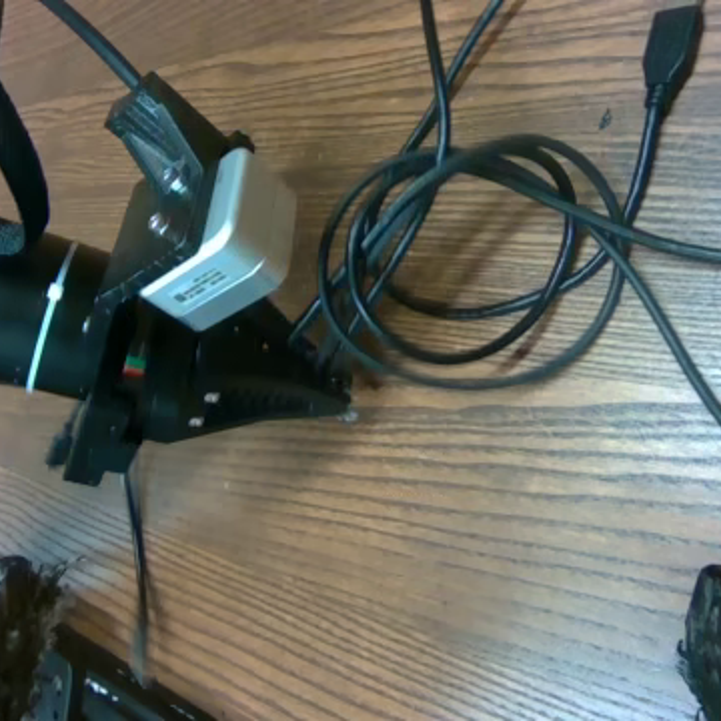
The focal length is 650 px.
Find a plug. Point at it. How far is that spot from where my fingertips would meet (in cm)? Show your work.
Where the fingertips would meet: at (375, 596), depth ≈ 9.5 cm
Plug: at (683, 37), depth ≈ 23.2 cm
Ahead = object depth - fingertip depth = 23.2 - 9.5 = 13.7 cm
Right of the fingertips ≈ 11.1 cm
Down from the fingertips ≈ -15.0 cm
Straight-line distance = √(ahead² + right² + down²) = √(13.7² + 11.1² + (-15.0)²) = 23.1 cm
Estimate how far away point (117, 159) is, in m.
0.437
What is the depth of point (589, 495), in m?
0.244
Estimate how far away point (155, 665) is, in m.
0.376
